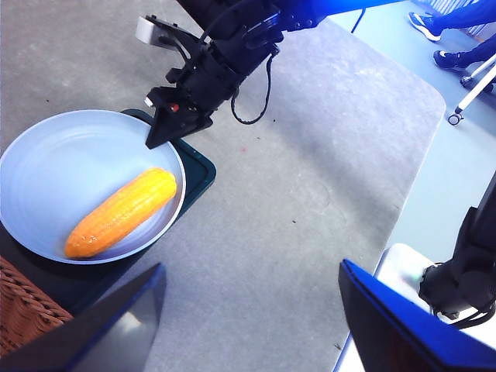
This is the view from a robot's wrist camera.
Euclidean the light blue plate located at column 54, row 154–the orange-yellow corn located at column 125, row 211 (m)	0.139
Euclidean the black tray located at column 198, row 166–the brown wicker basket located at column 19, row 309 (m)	0.266
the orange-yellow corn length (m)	0.146
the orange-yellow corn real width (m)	0.046
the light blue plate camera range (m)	0.445
